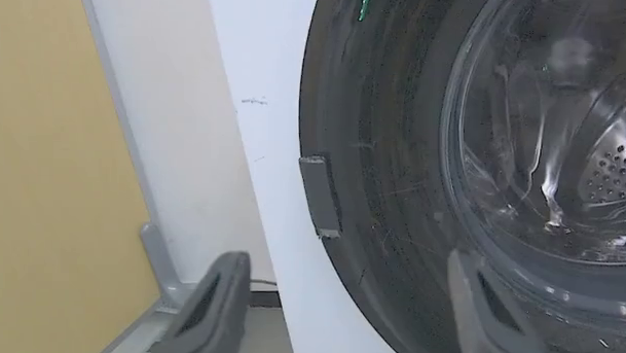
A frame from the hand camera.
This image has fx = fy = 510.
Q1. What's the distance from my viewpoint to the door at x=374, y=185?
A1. 373 millimetres

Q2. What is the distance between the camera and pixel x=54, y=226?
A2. 928 millimetres

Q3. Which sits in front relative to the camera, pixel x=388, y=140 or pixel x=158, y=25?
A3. pixel x=388, y=140

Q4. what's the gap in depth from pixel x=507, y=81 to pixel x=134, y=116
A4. 729 millimetres

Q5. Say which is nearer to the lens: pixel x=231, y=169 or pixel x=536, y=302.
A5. pixel x=536, y=302

